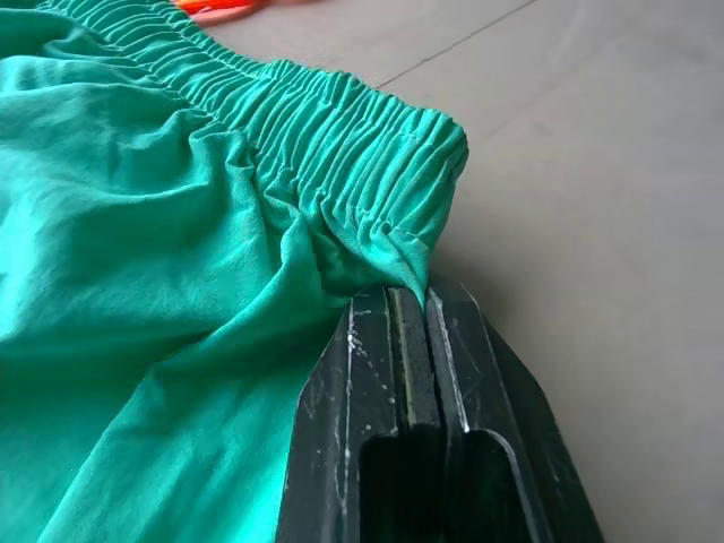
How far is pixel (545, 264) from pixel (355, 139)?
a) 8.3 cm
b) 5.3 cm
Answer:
b
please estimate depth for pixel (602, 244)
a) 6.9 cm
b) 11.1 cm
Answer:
b
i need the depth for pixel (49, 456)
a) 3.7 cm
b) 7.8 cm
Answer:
b
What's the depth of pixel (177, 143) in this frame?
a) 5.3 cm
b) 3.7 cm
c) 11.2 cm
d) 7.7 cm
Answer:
c
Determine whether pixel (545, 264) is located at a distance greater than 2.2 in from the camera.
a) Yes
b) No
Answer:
a
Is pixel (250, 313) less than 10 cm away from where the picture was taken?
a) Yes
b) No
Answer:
a
